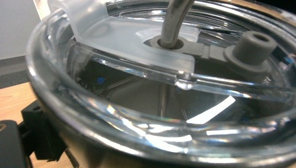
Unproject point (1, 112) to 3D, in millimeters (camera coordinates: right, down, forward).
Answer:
(-310, 59, 318)

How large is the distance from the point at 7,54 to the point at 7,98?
1447 millimetres

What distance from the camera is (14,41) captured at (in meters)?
1.348

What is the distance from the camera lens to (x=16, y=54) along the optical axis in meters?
1.412

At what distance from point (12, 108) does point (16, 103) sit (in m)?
0.014

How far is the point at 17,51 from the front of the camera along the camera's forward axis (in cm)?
140.5

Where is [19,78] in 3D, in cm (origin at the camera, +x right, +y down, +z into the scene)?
(-110.7, -4.6, 129.7)

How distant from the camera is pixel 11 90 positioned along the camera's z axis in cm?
36.6

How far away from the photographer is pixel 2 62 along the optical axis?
1.434 metres

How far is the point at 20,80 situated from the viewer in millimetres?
1279

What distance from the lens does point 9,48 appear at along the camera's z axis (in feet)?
4.459

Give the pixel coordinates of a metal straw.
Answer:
[167, 87]

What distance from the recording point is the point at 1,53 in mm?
1350
